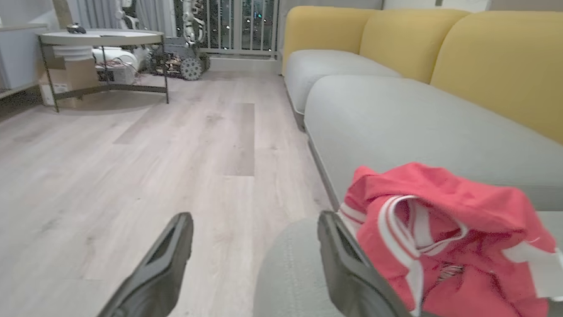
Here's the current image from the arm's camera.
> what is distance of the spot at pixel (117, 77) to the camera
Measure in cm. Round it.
about 272 centimetres
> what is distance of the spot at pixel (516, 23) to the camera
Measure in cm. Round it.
about 123 centimetres
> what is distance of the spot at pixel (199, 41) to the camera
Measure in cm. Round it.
about 329 centimetres
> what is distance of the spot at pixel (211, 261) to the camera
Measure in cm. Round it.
about 87 centimetres
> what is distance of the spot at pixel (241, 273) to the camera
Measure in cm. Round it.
about 84 centimetres
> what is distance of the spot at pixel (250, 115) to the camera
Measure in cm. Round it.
about 217 centimetres
